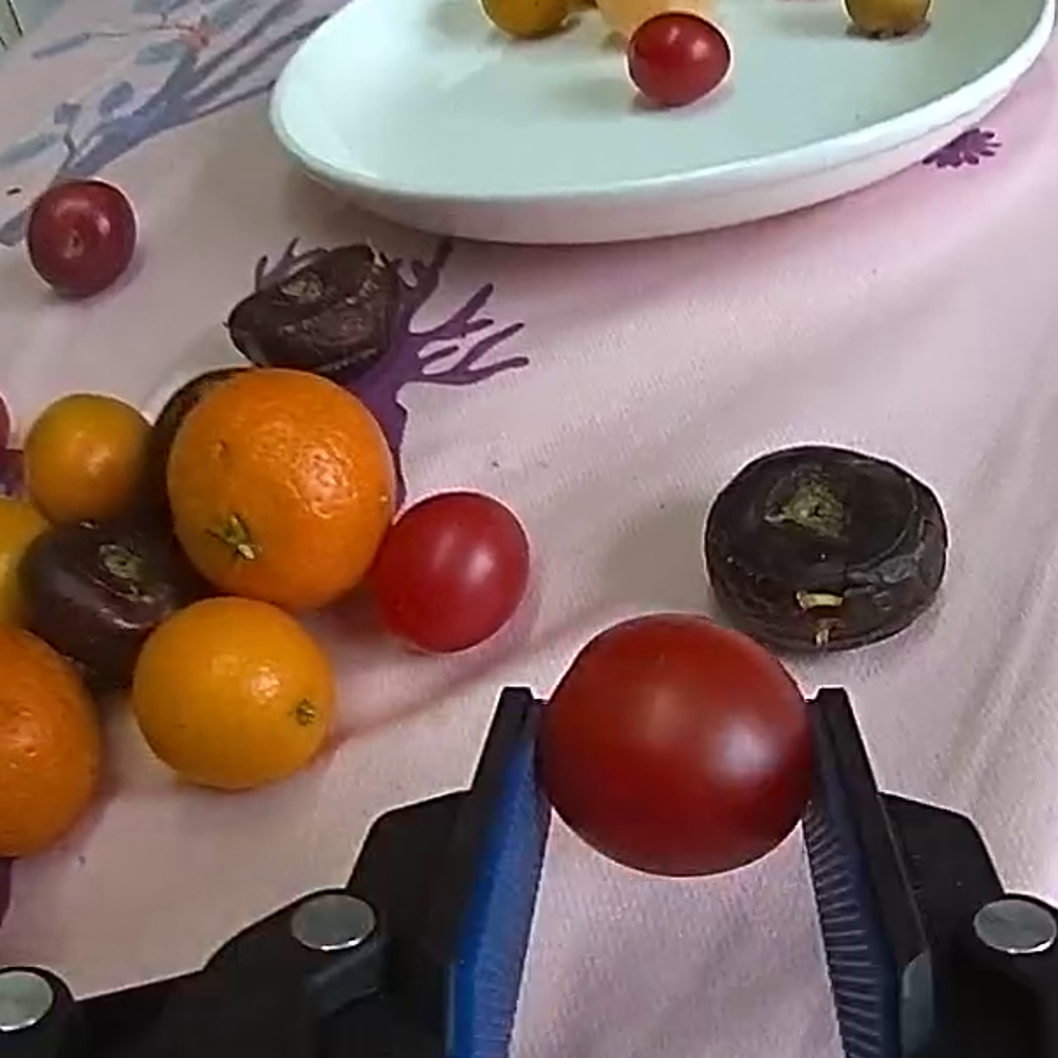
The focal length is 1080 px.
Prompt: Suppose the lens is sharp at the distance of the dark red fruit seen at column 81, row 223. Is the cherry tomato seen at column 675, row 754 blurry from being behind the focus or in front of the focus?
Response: In front of the focus.

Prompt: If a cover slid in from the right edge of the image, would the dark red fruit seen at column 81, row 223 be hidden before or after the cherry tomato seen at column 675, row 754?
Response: After.

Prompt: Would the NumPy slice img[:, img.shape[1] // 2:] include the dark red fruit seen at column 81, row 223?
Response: No.

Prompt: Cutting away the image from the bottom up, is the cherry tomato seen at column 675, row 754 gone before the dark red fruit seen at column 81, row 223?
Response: Yes.

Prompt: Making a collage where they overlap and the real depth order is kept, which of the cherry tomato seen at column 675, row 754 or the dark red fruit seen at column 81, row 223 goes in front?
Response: The cherry tomato.

